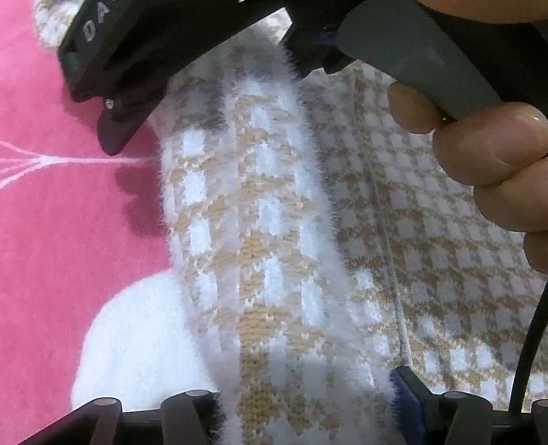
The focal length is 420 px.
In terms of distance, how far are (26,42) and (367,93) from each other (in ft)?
0.860

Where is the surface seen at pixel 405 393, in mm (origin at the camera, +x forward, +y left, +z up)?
(105, -36, -47)

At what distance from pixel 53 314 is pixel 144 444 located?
0.366 ft

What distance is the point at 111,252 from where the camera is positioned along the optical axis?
0.188 m

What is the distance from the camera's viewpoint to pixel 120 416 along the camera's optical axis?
86 mm

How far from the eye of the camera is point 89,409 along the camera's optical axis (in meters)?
0.087

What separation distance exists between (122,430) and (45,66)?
0.875 ft

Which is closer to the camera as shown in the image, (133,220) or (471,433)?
(471,433)

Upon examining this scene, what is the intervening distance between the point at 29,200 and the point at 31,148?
0.123 feet

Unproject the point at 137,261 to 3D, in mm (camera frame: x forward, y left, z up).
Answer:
(184, 62, -16)

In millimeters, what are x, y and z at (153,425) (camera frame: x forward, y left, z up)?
(87, 29, -45)

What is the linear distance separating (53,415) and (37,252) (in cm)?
8.0

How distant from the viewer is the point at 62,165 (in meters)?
0.213

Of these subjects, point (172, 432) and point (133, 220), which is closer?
point (172, 432)

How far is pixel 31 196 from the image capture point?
0.203 metres

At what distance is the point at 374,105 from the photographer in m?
0.221

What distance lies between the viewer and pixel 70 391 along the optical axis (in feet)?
0.503

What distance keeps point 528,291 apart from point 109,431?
0.190m

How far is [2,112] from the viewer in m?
0.234

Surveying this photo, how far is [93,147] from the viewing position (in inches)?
8.57
